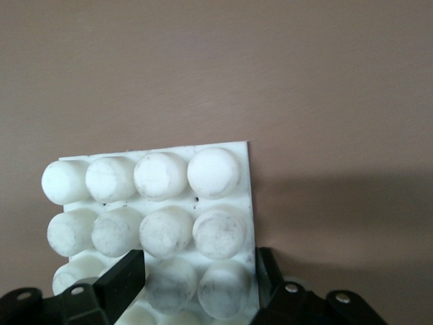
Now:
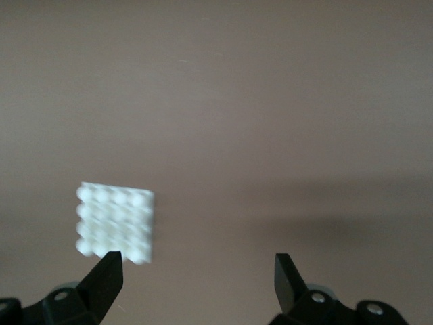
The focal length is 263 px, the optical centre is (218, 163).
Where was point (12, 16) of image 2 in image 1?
out of view
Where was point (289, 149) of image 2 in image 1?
[421, 89]
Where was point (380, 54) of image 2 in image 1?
out of view
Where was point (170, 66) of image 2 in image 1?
out of view
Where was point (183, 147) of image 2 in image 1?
[117, 115]
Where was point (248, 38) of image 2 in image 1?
out of view
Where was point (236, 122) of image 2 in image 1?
[249, 30]
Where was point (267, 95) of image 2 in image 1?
out of view
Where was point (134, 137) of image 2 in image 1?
[14, 103]
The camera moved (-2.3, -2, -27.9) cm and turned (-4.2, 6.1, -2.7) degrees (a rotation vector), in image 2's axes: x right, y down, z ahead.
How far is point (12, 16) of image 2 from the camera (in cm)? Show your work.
Match in image 1: out of view, so can't triangulate
Depth ≈ 45.6 cm
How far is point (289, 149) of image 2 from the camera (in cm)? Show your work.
Match in image 1: (421, 89)
Lens distortion: small
Without the rotation = (421, 89) rotated by (4.2, -6.1, 2.7) degrees = (387, 83)
Parallax in x = 387 - 289 = 98 px
Pixels from centre = 387 - 218 = 169 px
Depth = (focal length · move right - pixels from centre · move ahead) / parallax = (263 · (-2.3) - 169 · (-27.9)) / 98 = (-604.9 - (-4715.1)) / 98 = 4110.2 / 98 = 41.9 cm
